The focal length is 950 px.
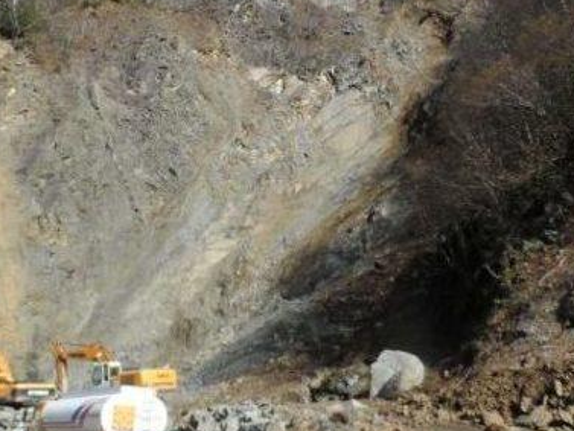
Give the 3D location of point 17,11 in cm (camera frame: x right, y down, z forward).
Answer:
(-1253, -948, 4313)

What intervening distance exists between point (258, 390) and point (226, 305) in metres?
7.71

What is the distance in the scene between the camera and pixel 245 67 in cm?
4315

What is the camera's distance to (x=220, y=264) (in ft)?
112

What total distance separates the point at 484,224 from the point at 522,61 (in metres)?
6.62

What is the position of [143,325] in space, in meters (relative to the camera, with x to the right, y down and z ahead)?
(-4.91, 3.75, 32.54)

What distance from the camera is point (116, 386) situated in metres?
19.4

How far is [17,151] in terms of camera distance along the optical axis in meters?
38.9

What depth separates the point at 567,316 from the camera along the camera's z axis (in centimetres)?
1783

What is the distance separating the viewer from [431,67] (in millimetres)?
44274

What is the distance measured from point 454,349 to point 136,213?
706 inches

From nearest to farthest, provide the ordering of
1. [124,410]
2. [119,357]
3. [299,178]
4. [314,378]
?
[124,410] → [314,378] → [119,357] → [299,178]

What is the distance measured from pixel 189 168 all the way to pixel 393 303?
14.6 m

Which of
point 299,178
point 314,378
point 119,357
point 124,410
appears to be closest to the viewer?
point 124,410

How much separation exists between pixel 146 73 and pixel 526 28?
1751 cm

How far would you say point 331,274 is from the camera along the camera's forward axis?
101 ft

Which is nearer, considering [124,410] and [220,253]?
[124,410]

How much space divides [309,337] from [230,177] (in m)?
12.2

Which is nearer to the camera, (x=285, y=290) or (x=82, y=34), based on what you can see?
(x=285, y=290)

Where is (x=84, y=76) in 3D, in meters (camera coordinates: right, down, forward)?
(-8.98, -6.14, 41.40)

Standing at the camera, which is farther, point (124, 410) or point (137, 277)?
point (137, 277)

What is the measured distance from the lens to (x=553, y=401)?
1488cm

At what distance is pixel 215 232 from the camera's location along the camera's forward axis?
3588cm
